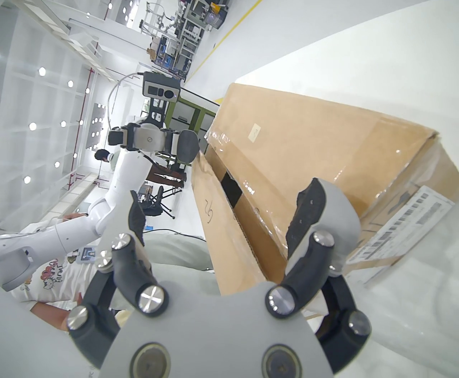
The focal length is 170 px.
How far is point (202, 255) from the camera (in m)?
0.956
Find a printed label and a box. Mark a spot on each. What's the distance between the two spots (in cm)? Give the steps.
Printed label: pixel (255, 130), depth ≈ 21.1 cm
Box: pixel (273, 141), depth ≈ 17.6 cm
Offset across the image ≈ 2.5 cm
Depth offset = 21.1 − 17.6 = 3.5 cm
Straight-line distance = √(offset across the image² + depth offset²) = √(2.5² + 3.5²) = 4.3 cm
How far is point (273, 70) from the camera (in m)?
0.487
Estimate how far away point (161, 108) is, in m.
0.357
